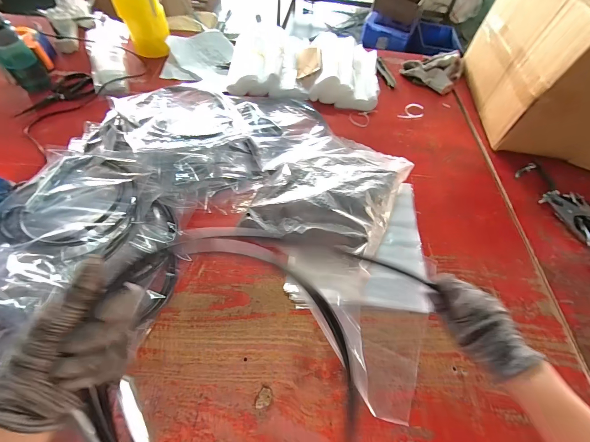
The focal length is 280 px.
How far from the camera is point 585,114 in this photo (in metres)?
0.802

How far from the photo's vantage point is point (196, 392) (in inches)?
16.40

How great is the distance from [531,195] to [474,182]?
0.133 m

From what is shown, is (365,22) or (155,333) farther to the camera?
(365,22)

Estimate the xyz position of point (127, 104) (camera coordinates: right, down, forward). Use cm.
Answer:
(-37.7, -26.2, 62.3)

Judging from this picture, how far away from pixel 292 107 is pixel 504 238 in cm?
61.6

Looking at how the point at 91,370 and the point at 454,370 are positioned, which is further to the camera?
the point at 454,370

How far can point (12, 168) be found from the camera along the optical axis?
1.881ft

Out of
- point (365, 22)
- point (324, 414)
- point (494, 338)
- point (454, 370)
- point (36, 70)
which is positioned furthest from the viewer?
point (365, 22)

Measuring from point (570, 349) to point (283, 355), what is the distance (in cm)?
50.2

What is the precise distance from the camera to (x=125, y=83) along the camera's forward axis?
0.745 meters

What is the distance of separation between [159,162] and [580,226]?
0.914 meters

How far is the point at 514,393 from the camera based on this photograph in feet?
1.018

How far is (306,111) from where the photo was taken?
2.567 ft

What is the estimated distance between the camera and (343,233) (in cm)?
51.5

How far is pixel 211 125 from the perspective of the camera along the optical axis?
61.6 cm

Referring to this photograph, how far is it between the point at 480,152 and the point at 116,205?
862 millimetres

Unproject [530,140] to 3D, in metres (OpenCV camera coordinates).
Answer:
(0.814, -0.277, 0.955)

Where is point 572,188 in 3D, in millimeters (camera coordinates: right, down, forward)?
(737, -88, 734)

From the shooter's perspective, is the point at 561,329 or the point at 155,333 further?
the point at 561,329

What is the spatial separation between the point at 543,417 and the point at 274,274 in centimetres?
39.7

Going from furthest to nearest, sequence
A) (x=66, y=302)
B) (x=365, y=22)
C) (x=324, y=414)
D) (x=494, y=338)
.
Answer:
(x=365, y=22), (x=324, y=414), (x=494, y=338), (x=66, y=302)

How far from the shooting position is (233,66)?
804mm
